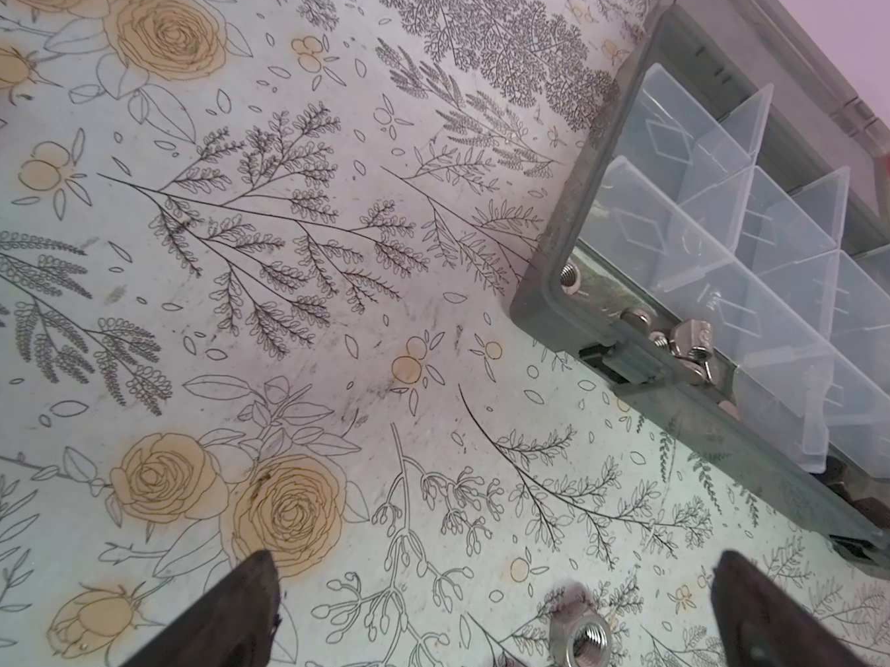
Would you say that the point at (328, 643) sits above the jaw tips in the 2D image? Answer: No.
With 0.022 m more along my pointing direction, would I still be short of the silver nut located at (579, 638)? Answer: yes
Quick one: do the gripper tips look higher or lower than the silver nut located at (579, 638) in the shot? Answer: The gripper tips are higher in the shot.
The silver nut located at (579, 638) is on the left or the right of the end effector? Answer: For the silver nut located at (579, 638), it's right.
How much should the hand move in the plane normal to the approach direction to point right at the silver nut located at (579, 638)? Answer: It's 0.037 m to the right and 0.112 m down.
